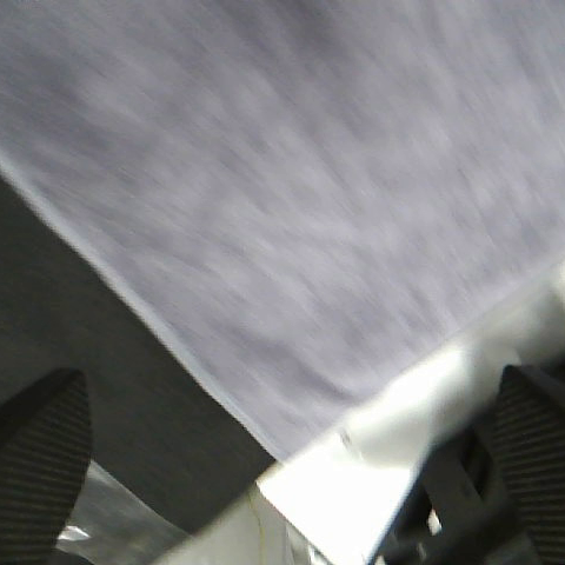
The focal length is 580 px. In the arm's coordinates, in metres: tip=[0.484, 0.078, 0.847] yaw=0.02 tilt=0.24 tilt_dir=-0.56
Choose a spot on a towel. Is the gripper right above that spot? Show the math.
Towel: pixel (306, 177)
Where the gripper would land: (229, 200)
Error right in the image ~ 0.029 m
Error up in the image ~ 0.007 m
Image right, in the arm's axes = (cos(yaw), sin(yaw)) = (cos(0.02), sin(0.02)) = (1.000, 0.020)
Image up, in the arm's axes = (-sin(yaw), cos(yaw)) = (-0.020, 1.000)
Move = error right * image right + error up * image up = 0.029 * (1.000, 0.020) + 0.007 * (-0.020, 1.000) = (0.029, 0.008) m
New position = tip + move = (0.484, 0.078) + (0.029, 0.008) = (0.513, 0.086) m
Length of the move = sqrt(0.029**2 + 0.008**2) = 0.030 m
Lined up (within 0.02 m)? 0.030 >= 0.02, so no
